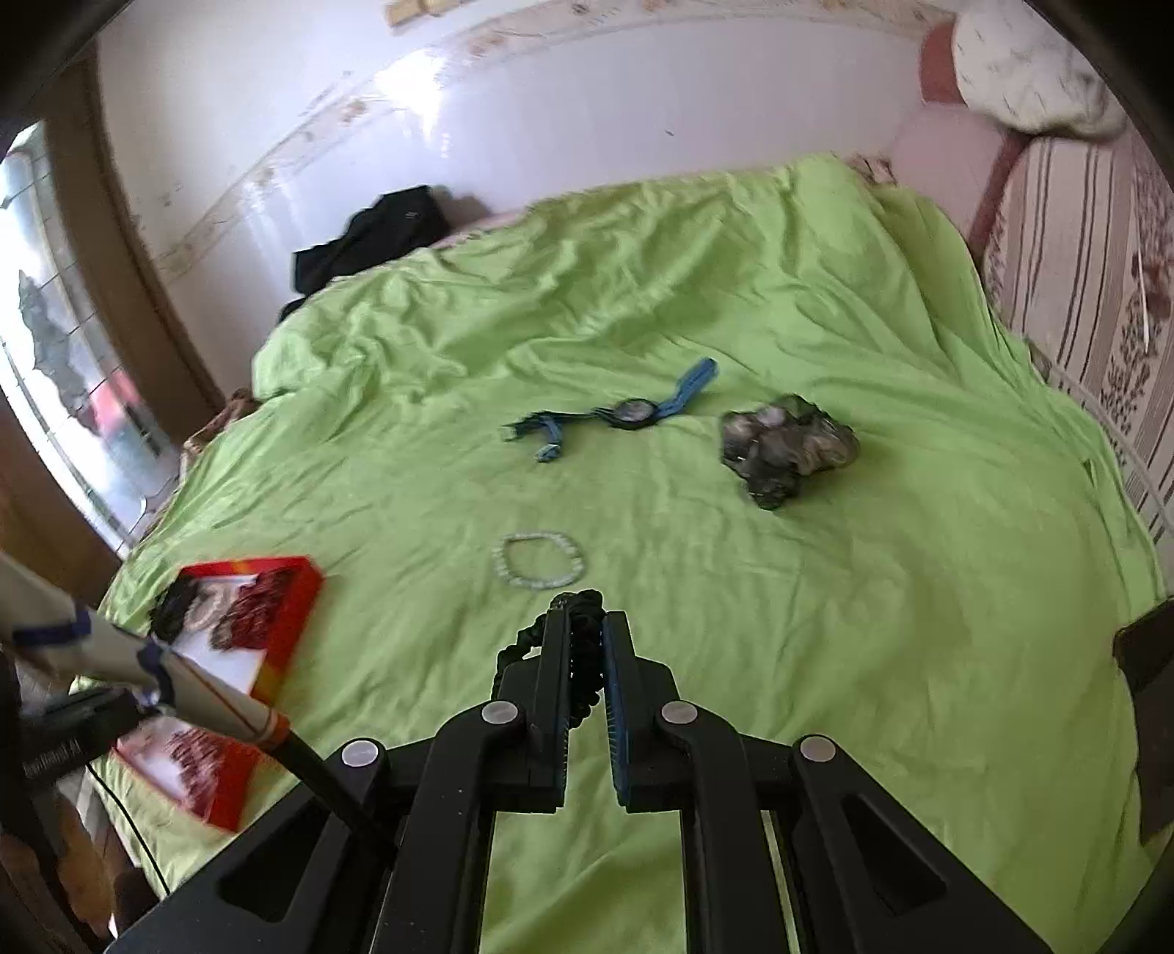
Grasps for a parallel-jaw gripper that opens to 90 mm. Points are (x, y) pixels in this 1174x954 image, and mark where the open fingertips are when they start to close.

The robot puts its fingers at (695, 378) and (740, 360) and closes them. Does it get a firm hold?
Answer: No

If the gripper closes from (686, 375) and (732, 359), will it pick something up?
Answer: No

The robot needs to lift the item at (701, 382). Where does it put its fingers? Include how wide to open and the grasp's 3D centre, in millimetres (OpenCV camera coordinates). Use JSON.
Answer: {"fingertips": [[671, 398], [721, 379]], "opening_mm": 53, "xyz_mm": [105, -103, 386]}

